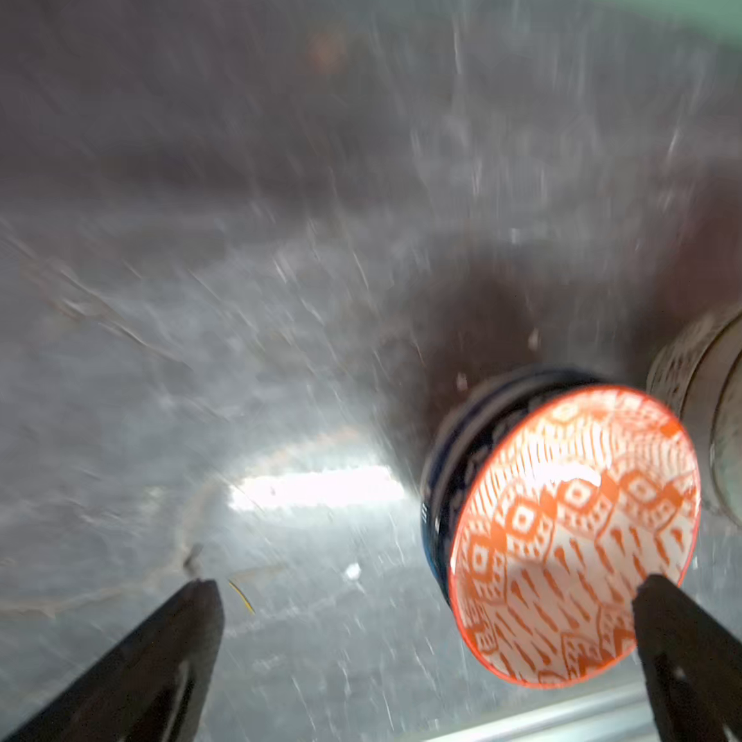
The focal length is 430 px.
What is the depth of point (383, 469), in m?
0.23
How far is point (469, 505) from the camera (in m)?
0.16
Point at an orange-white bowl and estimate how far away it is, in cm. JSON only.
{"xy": [581, 507], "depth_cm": 18.4}
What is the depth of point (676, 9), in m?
0.23
